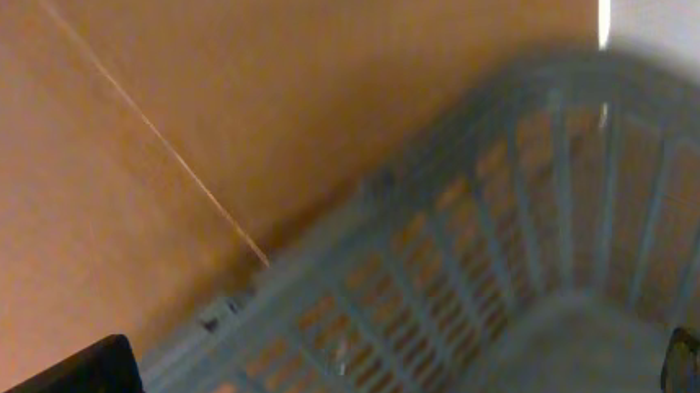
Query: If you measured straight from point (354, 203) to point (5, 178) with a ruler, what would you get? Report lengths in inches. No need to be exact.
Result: 7
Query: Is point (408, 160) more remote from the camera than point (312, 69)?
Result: No
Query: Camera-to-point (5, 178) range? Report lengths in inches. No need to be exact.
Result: 12
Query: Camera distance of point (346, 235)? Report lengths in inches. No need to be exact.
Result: 12
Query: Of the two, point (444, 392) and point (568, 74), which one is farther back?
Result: point (444, 392)
